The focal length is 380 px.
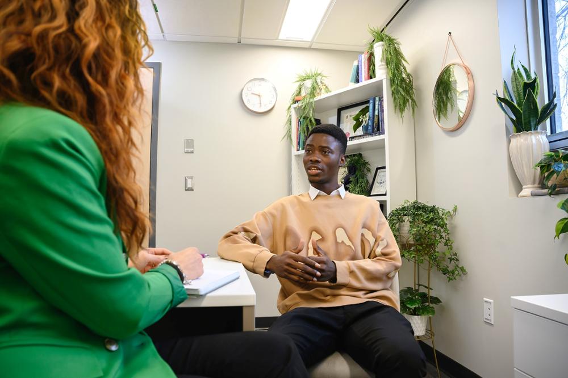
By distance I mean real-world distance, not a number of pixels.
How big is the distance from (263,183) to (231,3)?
1519mm

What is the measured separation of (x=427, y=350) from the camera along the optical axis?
258 cm

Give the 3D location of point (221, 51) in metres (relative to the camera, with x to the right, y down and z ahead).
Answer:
(-0.59, -1.29, 3.54)

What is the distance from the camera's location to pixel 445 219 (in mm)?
2375

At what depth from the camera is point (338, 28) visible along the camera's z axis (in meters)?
3.21

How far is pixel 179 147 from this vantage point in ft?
11.3

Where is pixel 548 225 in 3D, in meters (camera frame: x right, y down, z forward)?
(1.16, 0.16, 1.66)

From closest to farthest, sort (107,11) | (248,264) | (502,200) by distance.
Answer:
(107,11), (248,264), (502,200)

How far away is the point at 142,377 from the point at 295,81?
3183 mm

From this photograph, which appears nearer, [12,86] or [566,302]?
[12,86]

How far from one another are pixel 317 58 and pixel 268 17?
784 mm

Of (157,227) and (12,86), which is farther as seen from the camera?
(157,227)

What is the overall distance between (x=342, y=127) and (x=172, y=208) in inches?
65.8

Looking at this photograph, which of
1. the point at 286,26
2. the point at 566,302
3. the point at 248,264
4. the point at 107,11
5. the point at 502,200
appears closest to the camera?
the point at 107,11

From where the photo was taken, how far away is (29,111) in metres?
0.55

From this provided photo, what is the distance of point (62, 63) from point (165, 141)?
2.94m

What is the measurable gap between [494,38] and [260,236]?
5.29 feet

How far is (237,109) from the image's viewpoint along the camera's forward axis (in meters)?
3.54

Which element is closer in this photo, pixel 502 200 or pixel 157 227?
pixel 502 200

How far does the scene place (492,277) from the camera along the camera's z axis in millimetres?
2012

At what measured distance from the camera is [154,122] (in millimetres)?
3432

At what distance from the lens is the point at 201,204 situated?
3.44 meters

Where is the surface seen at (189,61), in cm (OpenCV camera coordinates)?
(-87, -118, 351)
